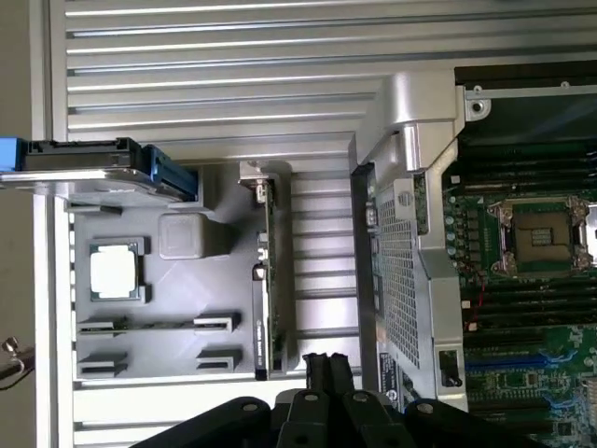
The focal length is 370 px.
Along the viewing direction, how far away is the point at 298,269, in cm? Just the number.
37
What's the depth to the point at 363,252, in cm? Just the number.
35
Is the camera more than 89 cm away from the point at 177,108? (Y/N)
N
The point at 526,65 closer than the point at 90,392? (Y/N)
Y
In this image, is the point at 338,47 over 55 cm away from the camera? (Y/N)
N
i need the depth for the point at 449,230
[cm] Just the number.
35
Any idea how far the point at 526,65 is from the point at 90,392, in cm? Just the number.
46
